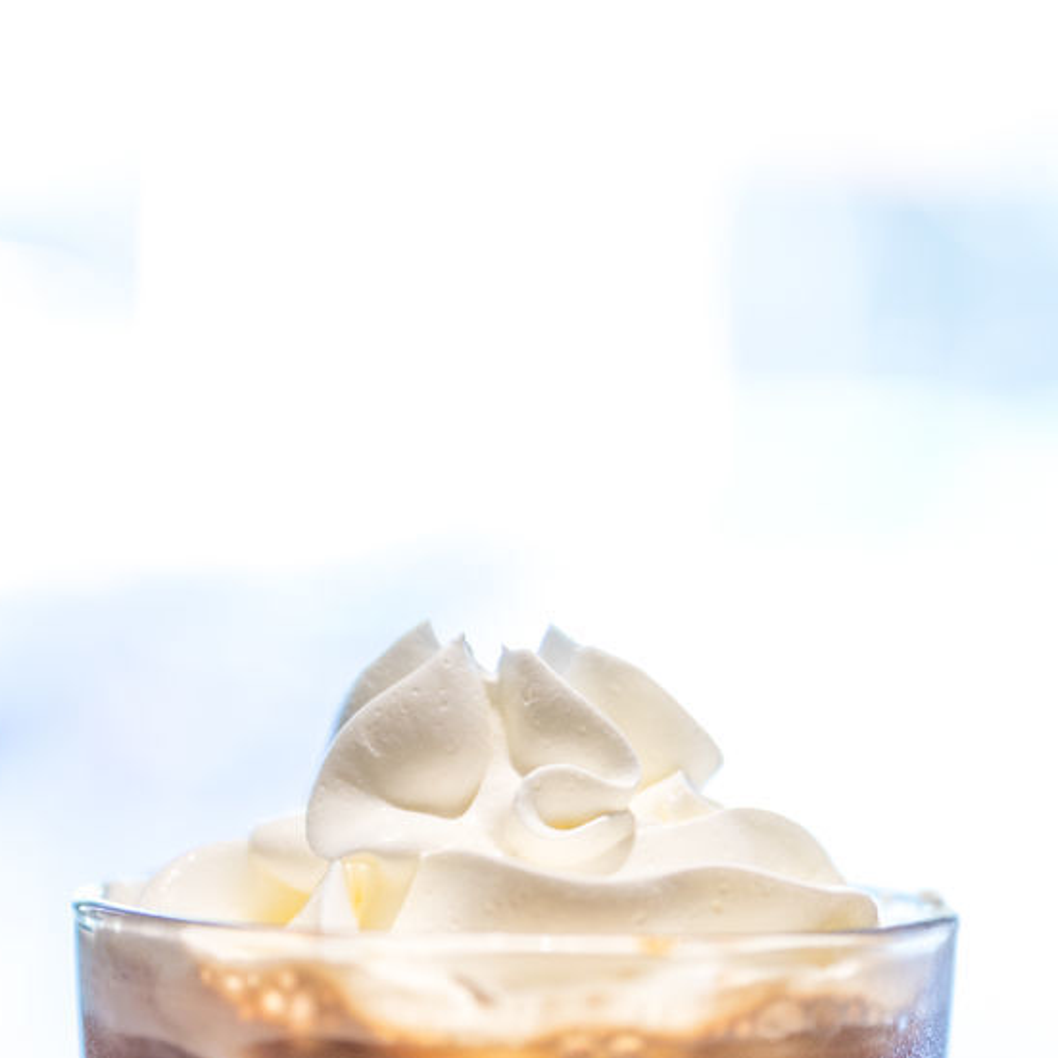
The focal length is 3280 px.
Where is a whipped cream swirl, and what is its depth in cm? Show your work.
Pixel: (513, 815)
Endpoints: (114, 897), (874, 903)
Size in the image = sqrt((874 - 114)^2 + (903 - 897)^2) = 760 px
True size: about 7.4 cm
Depth = focal length * true size / size in the image = 3280 * 7.4 / 760 = 31.9 cm
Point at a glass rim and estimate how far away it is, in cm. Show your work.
Pixel: (538, 943)
Endpoints: (81, 928), (951, 928)
Size in the image = 951 - 81 = 870 px
True size: about 7.7 cm
Depth = focal length * true size / size in the image = 3280 * 7.7 / 870 = 29.0 cm
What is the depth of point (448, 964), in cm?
28.5
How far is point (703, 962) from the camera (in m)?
0.287
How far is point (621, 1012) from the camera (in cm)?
28.6
